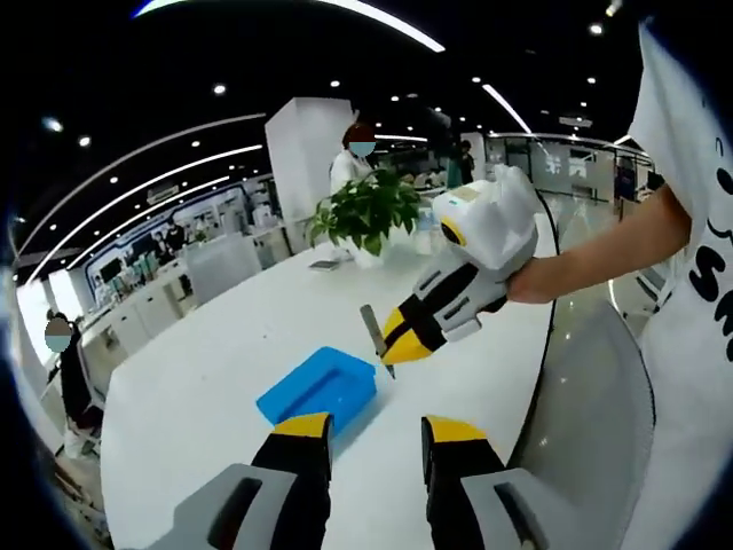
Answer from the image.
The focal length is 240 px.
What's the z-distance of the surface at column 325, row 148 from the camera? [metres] 2.55 meters
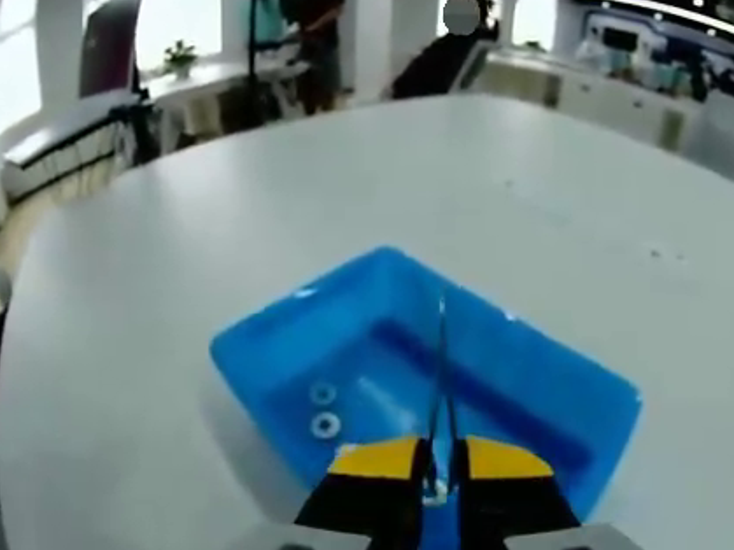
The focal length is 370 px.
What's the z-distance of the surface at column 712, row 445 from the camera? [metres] 0.13 meters
